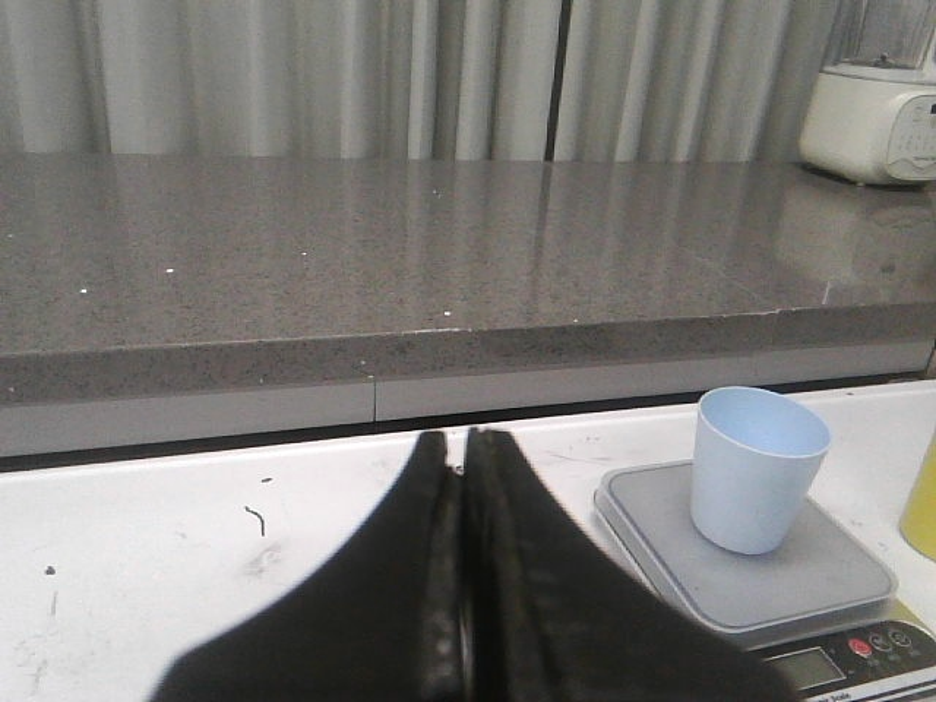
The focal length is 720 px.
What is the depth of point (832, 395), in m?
0.722
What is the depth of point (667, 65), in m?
1.229
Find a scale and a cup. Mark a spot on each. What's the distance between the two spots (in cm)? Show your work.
Scale: at (810, 606), depth ≈ 41.6 cm
Cup: at (733, 486), depth ≈ 42.4 cm
Offset across the image ≈ 7.8 cm
Depth offset = 42.4 - 41.6 = 0.8 cm
Total distance = √(offset across the image² + depth offset²) = √(7.8² + 0.8²) = 7.8 cm
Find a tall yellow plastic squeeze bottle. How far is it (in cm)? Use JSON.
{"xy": [914, 515], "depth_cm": 51.5}
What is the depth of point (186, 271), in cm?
66.3
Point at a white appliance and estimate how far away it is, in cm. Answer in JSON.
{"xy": [869, 127], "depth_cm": 112.5}
